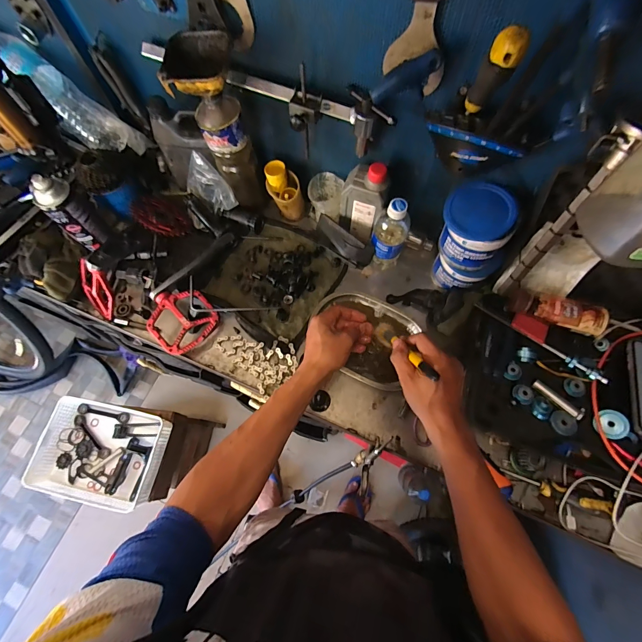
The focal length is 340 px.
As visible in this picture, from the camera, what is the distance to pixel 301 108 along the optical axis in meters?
0.513

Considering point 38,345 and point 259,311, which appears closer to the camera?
point 259,311

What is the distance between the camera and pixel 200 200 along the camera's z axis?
711mm

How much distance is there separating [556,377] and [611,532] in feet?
0.781

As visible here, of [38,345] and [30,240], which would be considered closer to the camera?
[30,240]

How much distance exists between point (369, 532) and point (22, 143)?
758 mm

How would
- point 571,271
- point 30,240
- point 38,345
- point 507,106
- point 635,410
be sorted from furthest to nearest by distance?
1. point 38,345
2. point 30,240
3. point 571,271
4. point 635,410
5. point 507,106

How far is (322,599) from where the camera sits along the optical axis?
323 mm

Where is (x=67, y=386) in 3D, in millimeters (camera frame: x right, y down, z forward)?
(-1119, 288, 1513)

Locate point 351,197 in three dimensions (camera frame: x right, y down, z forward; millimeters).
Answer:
(54, -221, 611)

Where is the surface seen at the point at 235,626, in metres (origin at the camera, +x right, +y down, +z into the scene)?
(-0.064, 0.229, 0.257)

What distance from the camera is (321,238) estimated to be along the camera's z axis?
0.708 metres

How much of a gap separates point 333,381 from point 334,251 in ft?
0.874

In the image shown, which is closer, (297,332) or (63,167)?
(297,332)

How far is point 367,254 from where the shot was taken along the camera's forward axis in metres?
0.675

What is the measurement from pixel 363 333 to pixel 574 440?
38.9cm

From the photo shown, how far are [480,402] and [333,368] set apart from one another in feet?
0.839

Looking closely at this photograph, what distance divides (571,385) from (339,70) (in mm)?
599

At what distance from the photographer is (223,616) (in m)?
0.270

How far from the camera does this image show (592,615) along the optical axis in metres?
0.677

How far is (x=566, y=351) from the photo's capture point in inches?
22.83

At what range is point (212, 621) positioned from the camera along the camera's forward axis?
263 mm

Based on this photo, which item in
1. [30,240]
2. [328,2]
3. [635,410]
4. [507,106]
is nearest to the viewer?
[507,106]
